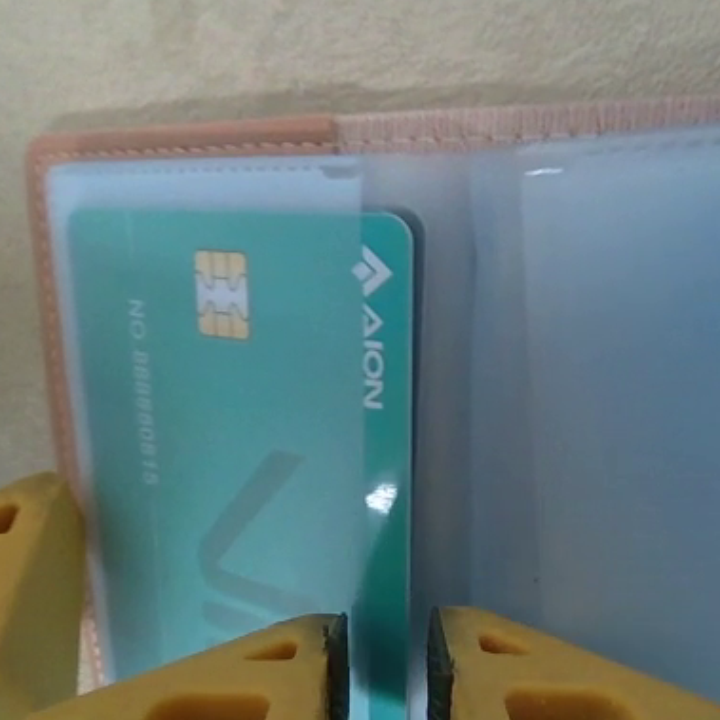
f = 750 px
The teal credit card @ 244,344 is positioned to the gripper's left.
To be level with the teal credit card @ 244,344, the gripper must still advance 1.8 cm.
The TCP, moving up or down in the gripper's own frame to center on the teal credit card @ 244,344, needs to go 3.3 cm up.
